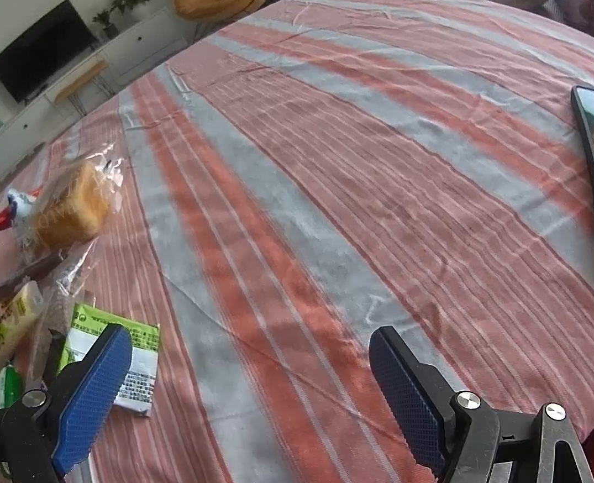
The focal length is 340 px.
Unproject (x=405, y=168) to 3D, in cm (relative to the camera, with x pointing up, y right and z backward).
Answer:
(4.4, 6.8, -20.2)

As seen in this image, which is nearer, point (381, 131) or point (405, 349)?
point (405, 349)

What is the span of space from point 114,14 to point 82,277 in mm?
2786

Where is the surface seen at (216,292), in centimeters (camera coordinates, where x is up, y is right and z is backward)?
(-2.9, -4.5, -18.9)

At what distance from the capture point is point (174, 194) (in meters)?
0.26

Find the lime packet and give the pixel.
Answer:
[136, 367]

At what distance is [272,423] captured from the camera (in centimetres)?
13.6

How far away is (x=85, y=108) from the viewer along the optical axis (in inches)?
84.28

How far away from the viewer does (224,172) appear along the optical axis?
25.4cm

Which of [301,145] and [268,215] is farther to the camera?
[301,145]

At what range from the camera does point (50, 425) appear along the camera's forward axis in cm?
5.6

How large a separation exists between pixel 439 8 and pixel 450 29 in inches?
3.38

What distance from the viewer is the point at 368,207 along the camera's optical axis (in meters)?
0.19

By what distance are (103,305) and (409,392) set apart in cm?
20.8

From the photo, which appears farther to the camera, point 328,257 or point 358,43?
point 358,43

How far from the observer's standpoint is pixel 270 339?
16.2 cm

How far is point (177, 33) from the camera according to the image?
2193 millimetres

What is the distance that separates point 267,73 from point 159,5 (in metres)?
2.63
